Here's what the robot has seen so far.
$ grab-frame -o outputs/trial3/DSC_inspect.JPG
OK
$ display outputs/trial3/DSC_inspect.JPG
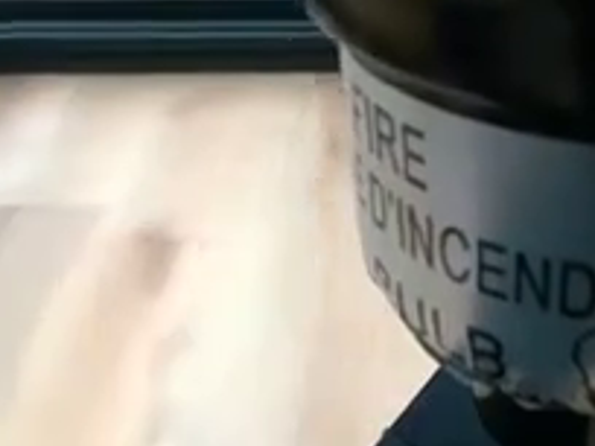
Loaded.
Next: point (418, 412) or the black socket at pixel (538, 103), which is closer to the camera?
The black socket at pixel (538, 103)
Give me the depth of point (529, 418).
6.9 centimeters
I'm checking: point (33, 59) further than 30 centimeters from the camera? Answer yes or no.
Yes
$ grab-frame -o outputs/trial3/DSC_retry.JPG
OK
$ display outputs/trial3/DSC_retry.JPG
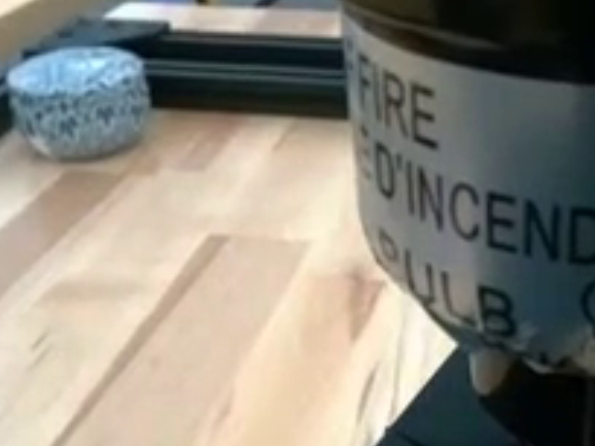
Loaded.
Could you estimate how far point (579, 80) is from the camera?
5.5 centimeters
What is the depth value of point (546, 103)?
5.7 centimeters
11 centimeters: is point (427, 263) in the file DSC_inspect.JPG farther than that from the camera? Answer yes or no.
No
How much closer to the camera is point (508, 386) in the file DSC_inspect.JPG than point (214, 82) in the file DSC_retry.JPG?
41.0 centimeters
